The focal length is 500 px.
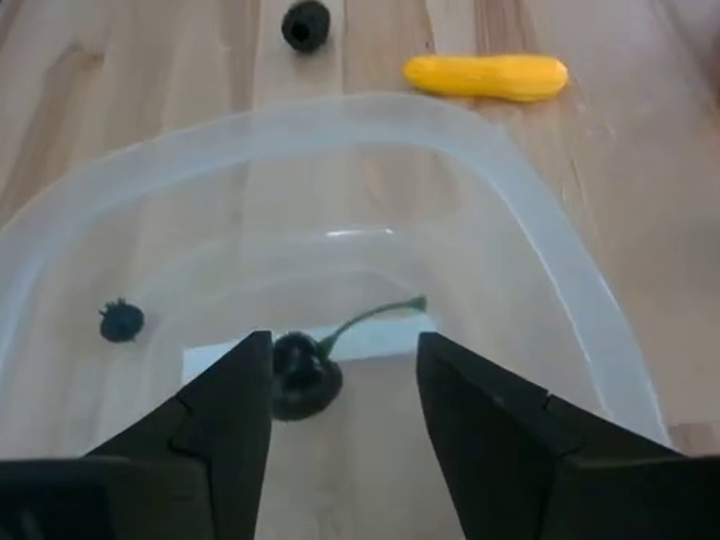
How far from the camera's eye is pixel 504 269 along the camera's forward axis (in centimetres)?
17.6

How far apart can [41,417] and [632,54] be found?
272 millimetres

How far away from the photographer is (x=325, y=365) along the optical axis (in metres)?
0.154

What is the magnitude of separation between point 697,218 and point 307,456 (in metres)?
0.150

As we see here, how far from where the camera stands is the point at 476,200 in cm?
19.1

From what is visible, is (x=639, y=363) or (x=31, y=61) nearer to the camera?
(x=639, y=363)

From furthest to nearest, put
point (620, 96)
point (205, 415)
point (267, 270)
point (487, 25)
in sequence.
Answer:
point (487, 25), point (620, 96), point (267, 270), point (205, 415)

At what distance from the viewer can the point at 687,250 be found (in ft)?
0.562

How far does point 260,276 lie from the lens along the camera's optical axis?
0.602 feet

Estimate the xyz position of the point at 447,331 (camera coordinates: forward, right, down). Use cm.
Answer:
(16.7, 2.8, 2.0)

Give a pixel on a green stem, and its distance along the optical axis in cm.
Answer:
(354, 322), 17.1 cm

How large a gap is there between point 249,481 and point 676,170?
18.2 cm

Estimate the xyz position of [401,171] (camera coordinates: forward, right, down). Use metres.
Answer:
(0.200, 0.016, -0.039)

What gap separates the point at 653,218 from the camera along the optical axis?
7.03 inches

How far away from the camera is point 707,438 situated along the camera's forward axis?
0.144 metres

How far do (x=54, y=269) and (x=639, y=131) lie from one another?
238 mm

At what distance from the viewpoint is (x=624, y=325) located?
162 mm

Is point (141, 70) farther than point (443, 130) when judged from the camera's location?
Yes
